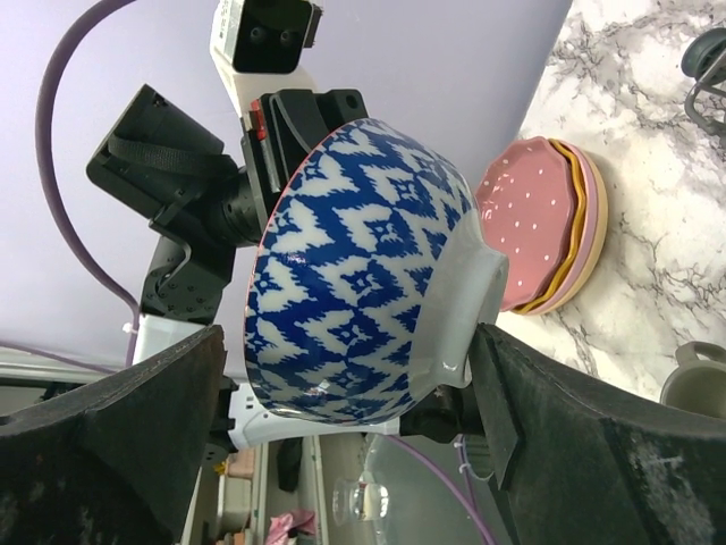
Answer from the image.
- Which side edge of the image, left or right, would the grey mug reach first if pushed sideways along the shortest route out?
A: left
B: right
- B
- If the gripper moved left, as seen from its wrist camera, would that carry it toward the grey mug?
A: no
B: yes
- A
